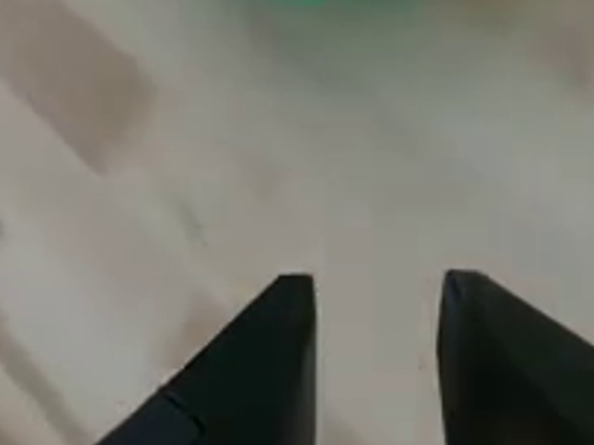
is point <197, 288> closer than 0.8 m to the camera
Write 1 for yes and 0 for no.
1

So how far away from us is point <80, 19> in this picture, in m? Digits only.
0.418

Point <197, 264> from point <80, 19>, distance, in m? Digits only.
0.133

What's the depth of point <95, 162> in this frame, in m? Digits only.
0.398

